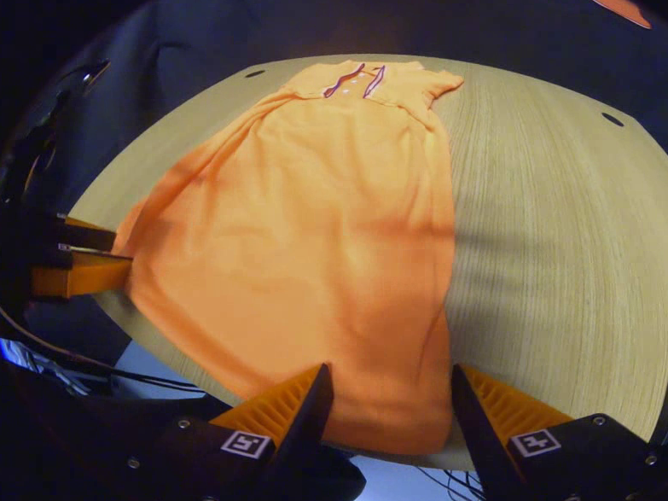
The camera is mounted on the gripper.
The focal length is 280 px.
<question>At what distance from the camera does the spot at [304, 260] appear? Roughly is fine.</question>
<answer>7 inches.</answer>
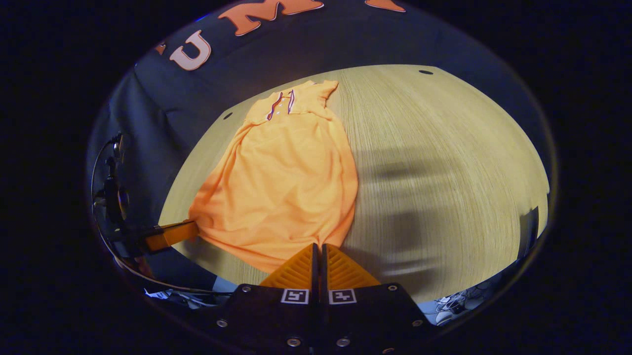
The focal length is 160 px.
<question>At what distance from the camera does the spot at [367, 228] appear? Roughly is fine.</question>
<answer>6 inches.</answer>
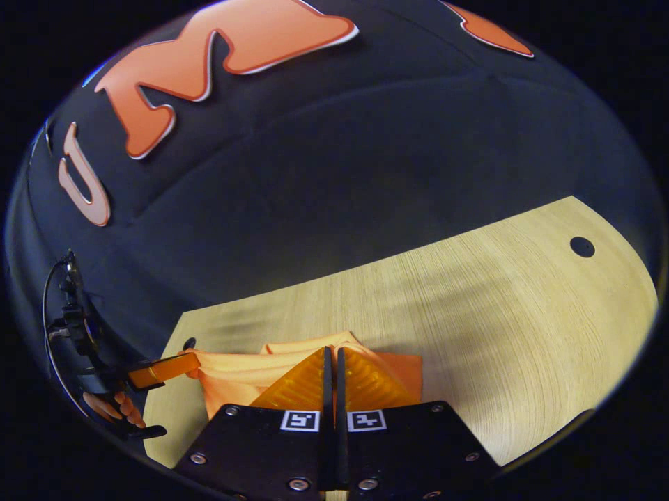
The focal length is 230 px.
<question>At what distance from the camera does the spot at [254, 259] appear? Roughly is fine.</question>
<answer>15 inches.</answer>
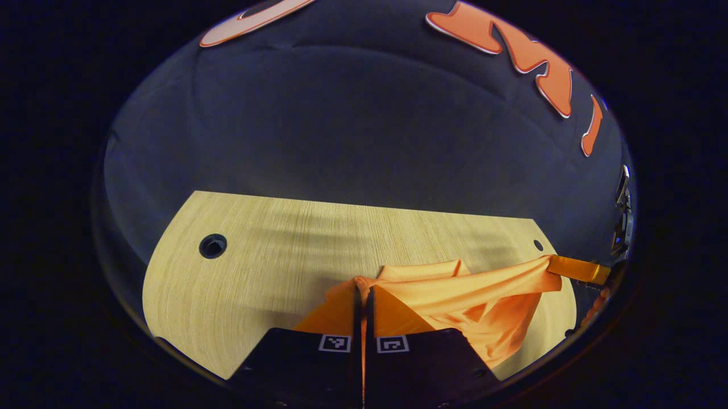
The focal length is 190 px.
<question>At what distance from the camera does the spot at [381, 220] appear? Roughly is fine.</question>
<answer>14 inches.</answer>
